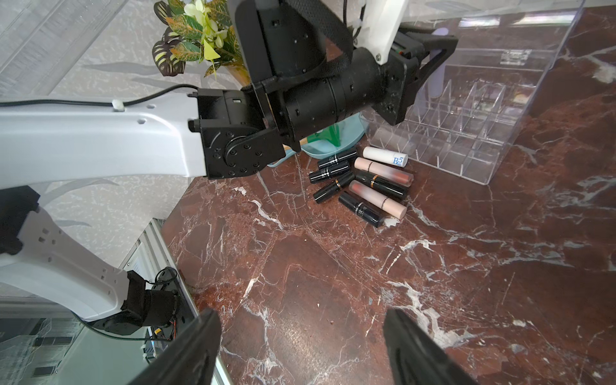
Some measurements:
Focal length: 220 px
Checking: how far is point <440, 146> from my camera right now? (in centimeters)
32 centimeters.
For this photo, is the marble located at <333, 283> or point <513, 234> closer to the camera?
Point <513, 234>.
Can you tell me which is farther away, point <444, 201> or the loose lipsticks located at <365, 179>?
The loose lipsticks located at <365, 179>.
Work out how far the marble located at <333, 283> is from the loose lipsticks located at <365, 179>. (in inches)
6 inches.
